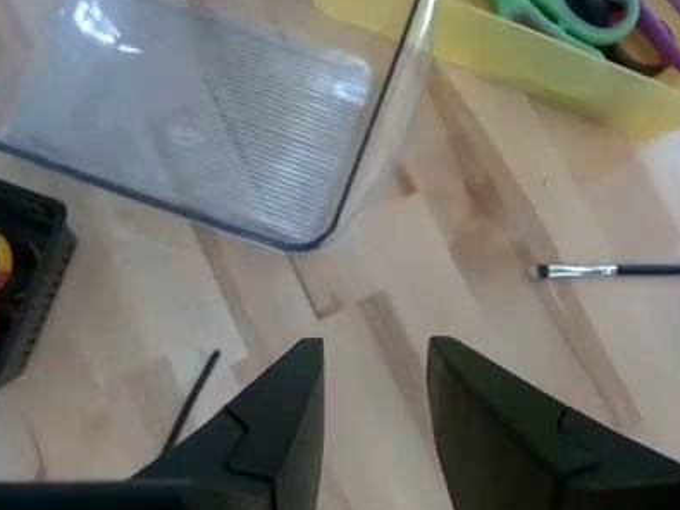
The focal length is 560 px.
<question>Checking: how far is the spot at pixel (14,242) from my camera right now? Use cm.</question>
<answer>30.4</answer>
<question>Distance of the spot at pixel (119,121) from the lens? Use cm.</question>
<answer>34.4</answer>
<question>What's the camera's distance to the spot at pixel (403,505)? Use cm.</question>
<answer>31.2</answer>
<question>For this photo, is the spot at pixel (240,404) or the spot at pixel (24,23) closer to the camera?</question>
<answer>spot at pixel (240,404)</answer>
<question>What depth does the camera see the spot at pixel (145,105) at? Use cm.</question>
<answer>34.6</answer>
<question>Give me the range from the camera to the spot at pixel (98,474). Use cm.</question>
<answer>31.2</answer>
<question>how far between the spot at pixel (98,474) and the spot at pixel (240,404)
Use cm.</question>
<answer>28.6</answer>
